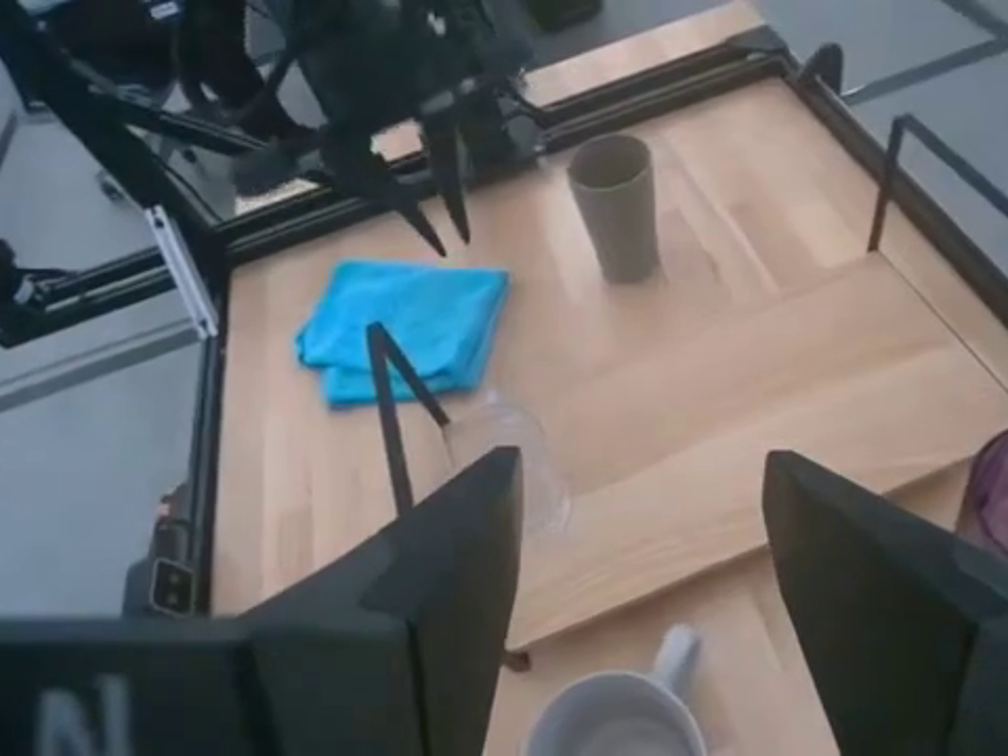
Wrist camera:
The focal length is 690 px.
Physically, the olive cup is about 0.138 meters in length.
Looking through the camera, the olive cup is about 0.590 meters away.
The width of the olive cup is 0.065 meters.
